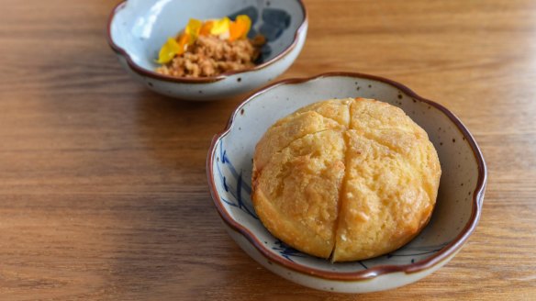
The golden brown crust seen at (346, 179) is at a depth of 39.1 centimeters.
In camera coordinates, the surface at (9, 81) has a depth of 55.8 centimeters.
Along the camera's viewing axis, the surface at (300, 206) is 39.0 centimeters out.
Looking through the camera, the surface at (485, 88) is about 52.1 centimeters away.
The surface at (324, 143) is at a depth of 40.5 centimeters.
A straight line from the surface at (485, 88) to the golden brown crust seen at (346, 179) would be 17.8 centimeters long.
The estimated distance from the surface at (324, 143) to the surface at (9, 81) is 26.9 centimeters.
